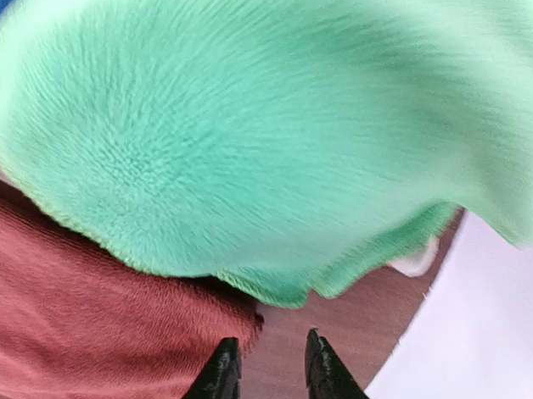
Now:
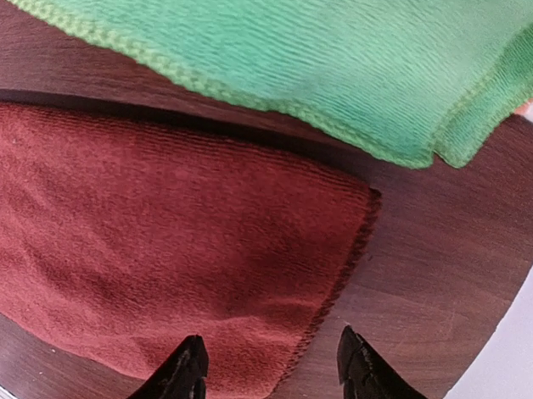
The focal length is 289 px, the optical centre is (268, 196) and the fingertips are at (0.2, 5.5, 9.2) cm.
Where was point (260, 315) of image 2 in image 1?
[168, 388]
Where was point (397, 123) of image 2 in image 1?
[283, 275]
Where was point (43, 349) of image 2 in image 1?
out of view
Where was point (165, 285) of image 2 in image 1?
[97, 360]
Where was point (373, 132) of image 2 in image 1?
[263, 283]
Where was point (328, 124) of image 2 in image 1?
[230, 279]
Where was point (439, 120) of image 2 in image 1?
[317, 272]
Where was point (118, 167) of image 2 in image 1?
[64, 272]
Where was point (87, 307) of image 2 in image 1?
[29, 367]
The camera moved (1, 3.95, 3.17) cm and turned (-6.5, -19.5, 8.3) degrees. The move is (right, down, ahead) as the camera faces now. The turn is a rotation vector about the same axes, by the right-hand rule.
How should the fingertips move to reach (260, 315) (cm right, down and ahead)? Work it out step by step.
Match in image 1: (168, 388)
Lens distortion: too large to triangulate
Depth ≈ 10.8 cm
Right of the camera ≈ -0.4 cm
Down from the camera ≈ 4.7 cm
Offset = (right, down, depth) − fingertips = (-0.4, 4.7, 10.8) − (0.2, 5.5, 9.2) = (-0.6, -0.8, 1.6) cm
Would closing now pinch that exact spot? no
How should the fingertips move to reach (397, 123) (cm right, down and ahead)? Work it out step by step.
Match in image 1: (283, 275)
Lens distortion: too large to triangulate
Depth ≈ 8.2 cm
Right of the camera ≈ 4.0 cm
Down from the camera ≈ -2.3 cm
Offset = (right, down, depth) − fingertips = (4.0, -2.3, 8.2) − (0.2, 5.5, 9.2) = (3.8, -7.8, -1.0) cm
Would closing now pinch that exact spot? no
